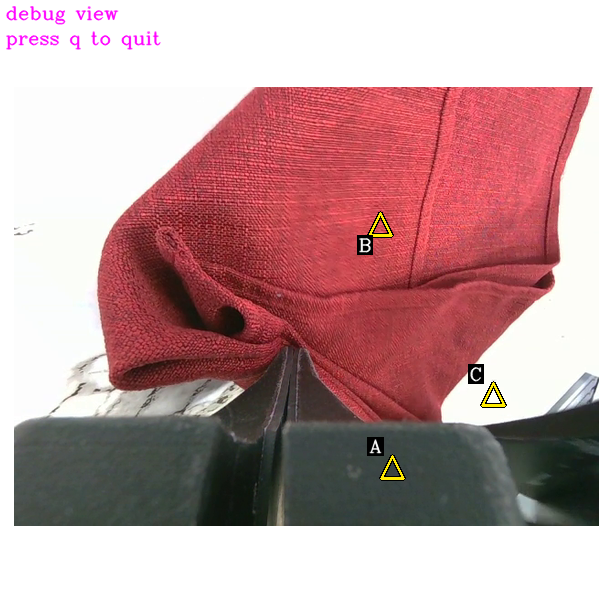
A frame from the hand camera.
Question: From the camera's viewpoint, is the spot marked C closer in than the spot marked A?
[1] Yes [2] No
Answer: 2

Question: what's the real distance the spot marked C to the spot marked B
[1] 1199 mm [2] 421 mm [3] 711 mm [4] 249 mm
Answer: 4

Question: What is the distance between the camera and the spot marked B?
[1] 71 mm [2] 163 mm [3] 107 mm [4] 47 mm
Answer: 2

